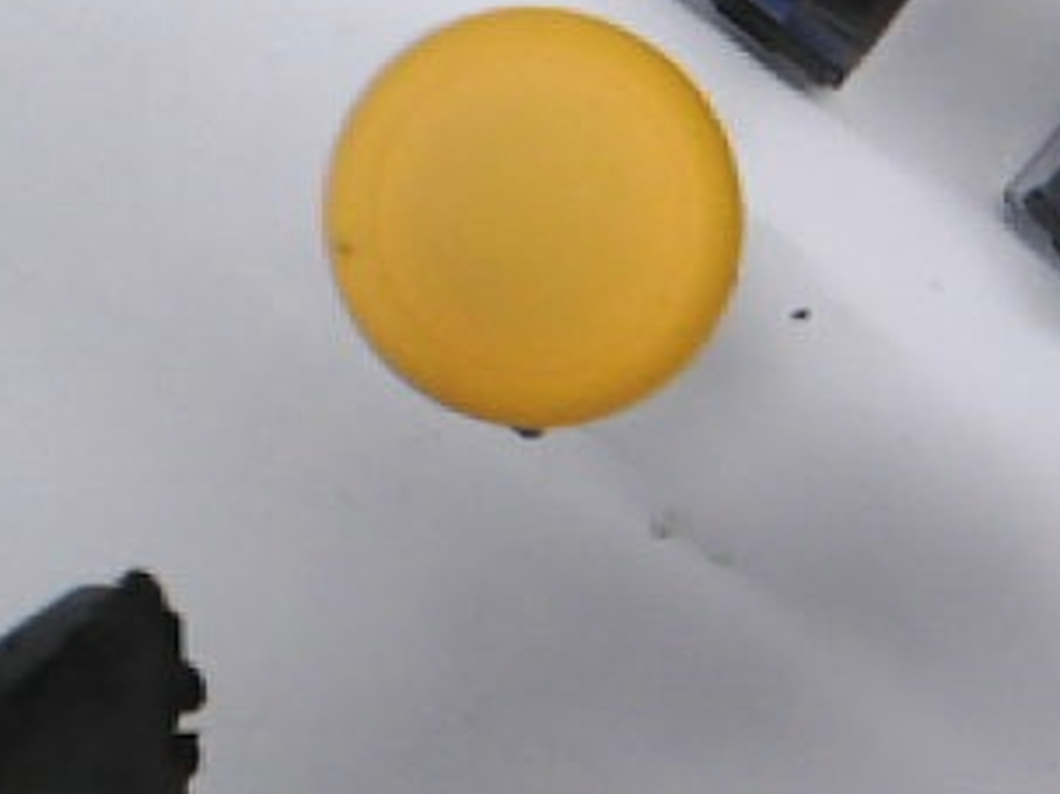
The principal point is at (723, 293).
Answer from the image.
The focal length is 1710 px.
> Report x, y, z in mm for the yellow button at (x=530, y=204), relative to the camera, with axes x right, y down, z forward.
-18, -8, 155
